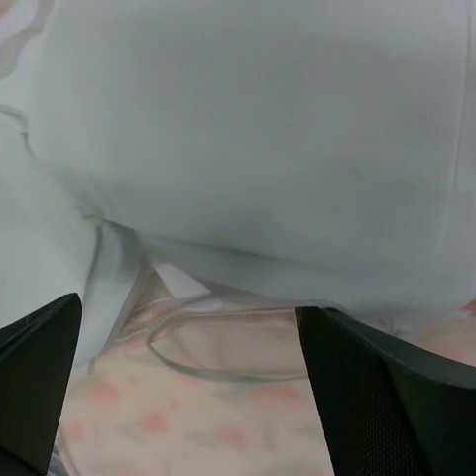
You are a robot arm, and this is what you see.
### In top-left-origin pixel coordinates, is the y of the thin strap located at x=211, y=369 minus the y of the bra located at x=261, y=149 negative or positive?
Positive.

### To bring the camera into contact with one of the thin strap located at x=211, y=369 or the bra located at x=261, y=149, which needs less travel?
The bra.

### Subtracting the camera distance of the bra located at x=261, y=149 from that of the thin strap located at x=211, y=369, is the result positive or negative?
Positive.

